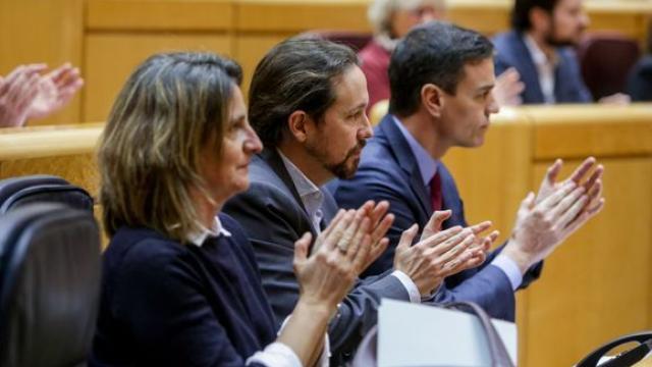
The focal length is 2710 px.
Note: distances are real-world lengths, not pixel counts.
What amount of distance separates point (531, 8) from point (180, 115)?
20.3 feet

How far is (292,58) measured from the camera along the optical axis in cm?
442

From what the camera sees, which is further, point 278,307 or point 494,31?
point 494,31

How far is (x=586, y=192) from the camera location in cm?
506

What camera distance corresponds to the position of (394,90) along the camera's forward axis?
5508 millimetres

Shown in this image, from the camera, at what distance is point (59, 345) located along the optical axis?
305 centimetres

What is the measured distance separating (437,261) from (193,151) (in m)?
0.95

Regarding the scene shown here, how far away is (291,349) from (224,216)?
0.43 meters

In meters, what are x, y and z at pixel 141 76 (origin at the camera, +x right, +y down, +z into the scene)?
(-0.24, -0.14, 3.48)

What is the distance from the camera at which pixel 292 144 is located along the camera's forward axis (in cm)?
440

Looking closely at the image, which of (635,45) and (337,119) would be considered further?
(635,45)

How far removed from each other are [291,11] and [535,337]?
340 cm

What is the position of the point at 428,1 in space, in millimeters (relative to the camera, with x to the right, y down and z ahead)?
(343, -609, 9078)

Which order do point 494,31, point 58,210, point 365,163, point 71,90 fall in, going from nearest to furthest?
1. point 58,210
2. point 365,163
3. point 71,90
4. point 494,31

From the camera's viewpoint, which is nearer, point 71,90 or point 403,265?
point 403,265

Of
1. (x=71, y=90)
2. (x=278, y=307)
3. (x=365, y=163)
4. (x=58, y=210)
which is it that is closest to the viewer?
(x=58, y=210)

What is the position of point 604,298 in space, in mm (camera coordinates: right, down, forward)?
(693, 285, 6738)

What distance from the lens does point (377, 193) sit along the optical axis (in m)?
5.04

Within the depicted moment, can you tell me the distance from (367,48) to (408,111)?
360 cm

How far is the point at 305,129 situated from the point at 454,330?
1.11m

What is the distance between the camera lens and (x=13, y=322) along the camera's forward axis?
2895 mm

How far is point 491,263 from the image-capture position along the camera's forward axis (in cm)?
500

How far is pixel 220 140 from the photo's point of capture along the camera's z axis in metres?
3.43
